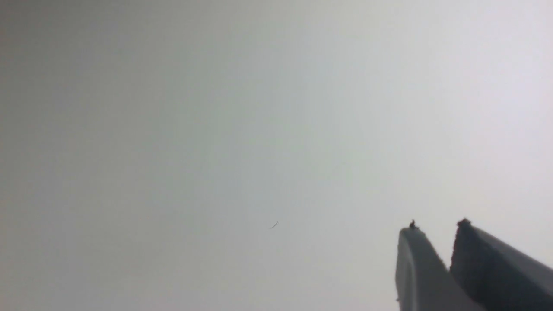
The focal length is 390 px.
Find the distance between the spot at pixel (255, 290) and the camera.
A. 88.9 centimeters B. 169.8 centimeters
A
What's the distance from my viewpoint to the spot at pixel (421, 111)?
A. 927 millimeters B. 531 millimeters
A
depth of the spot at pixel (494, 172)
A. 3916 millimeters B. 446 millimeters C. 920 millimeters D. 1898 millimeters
C
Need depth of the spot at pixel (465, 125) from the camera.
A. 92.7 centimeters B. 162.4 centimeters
A
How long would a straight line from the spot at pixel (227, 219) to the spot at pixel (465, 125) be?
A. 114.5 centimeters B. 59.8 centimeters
B
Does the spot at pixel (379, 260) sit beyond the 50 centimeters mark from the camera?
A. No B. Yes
B
